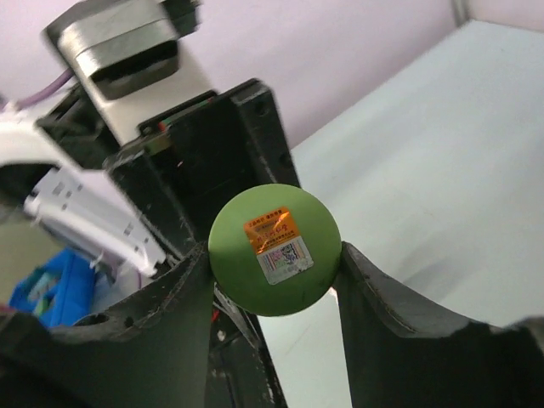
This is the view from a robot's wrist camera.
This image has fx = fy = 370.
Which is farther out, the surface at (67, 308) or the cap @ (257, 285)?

the surface at (67, 308)

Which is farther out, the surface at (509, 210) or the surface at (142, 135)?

the surface at (509, 210)

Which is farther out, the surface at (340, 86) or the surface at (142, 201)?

the surface at (340, 86)

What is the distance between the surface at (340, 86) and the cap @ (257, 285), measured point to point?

around 79.5 cm

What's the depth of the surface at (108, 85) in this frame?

around 16.7 cm

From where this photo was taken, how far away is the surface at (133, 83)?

around 18.0 cm

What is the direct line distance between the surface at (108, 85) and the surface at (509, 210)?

around 50.1 cm

